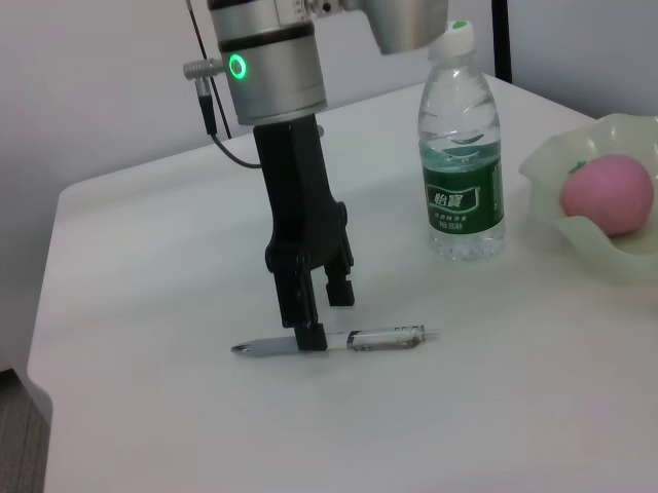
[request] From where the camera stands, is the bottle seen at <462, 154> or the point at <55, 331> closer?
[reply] the bottle seen at <462, 154>
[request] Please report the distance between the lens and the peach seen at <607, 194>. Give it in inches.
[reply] approx. 18.0 inches
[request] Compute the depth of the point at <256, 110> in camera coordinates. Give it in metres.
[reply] approx. 0.354 metres
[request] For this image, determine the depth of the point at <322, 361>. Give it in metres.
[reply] approx. 0.429 metres
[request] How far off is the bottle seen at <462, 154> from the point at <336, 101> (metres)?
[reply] approx. 0.477 metres
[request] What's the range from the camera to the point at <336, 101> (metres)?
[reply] approx. 0.889 metres
